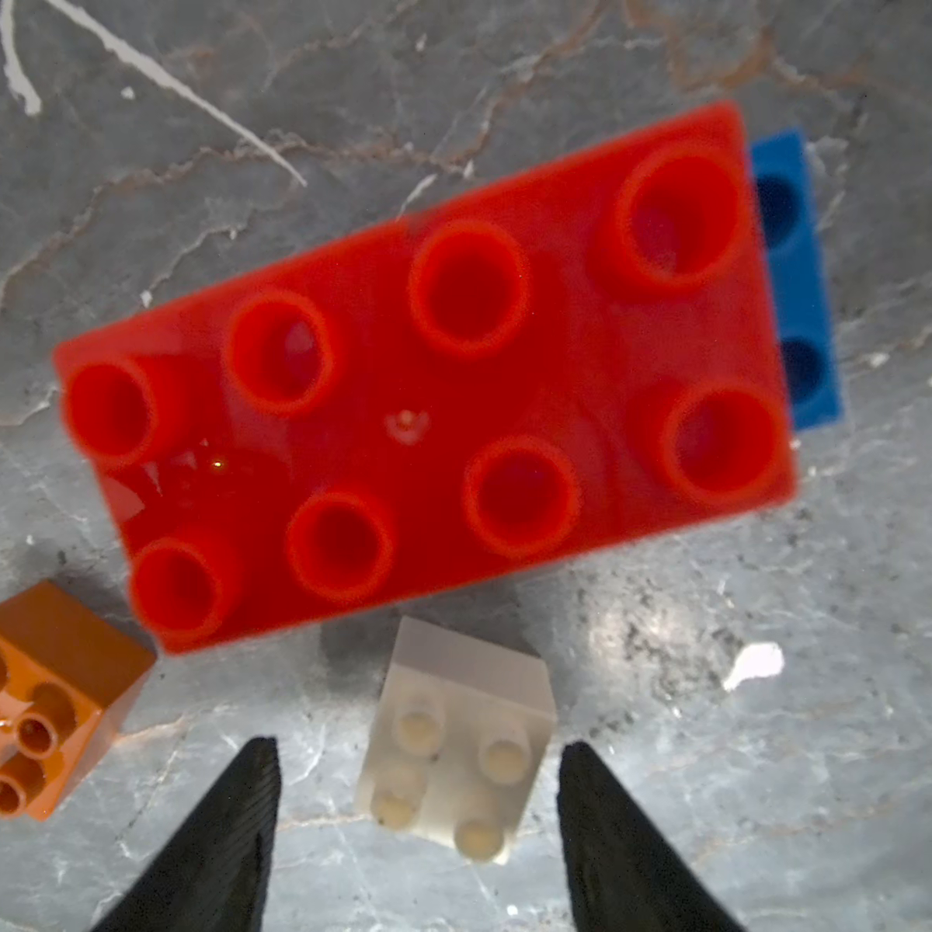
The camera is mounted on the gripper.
quick one: does the brown square brick near (x=29, y=703) move right or left to get to the white square lego brick near (x=460, y=742)?
A: right
B: left
A: right
Is the white square lego brick near (x=460, y=742) too wide for the jaws at an opening of 0.6 in?
A: Yes
B: No
A: Yes
